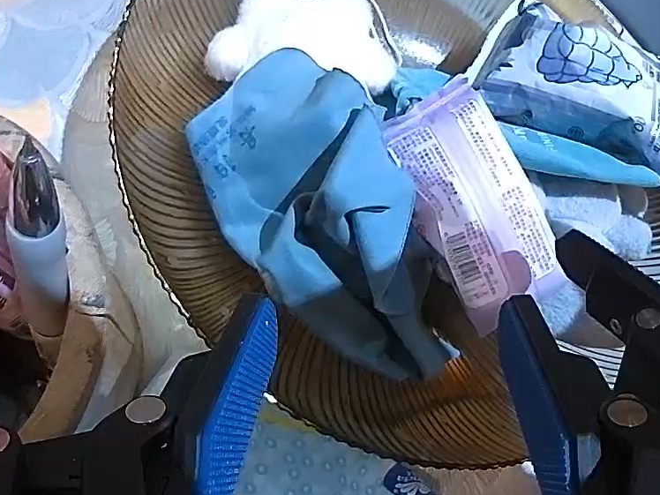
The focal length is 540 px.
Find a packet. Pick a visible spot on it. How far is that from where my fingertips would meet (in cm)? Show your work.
Where the fingertips would meet: at (381, 308), depth ≈ 13.1 cm
Packet: at (478, 209), depth ≈ 18.4 cm
Ahead = object depth - fingertip depth = 18.4 - 13.1 = 5.3 cm
Right of the fingertips ≈ 3.3 cm
Down from the fingertips ≈ -2.0 cm
Total distance = sqrt(ahead^2 + right^2 + down^2) = sqrt(5.3^2 + 3.3^2 + (-2.0)^2) = 6.6 cm
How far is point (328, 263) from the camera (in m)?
0.192
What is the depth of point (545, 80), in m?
0.244
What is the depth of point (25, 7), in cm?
23.0
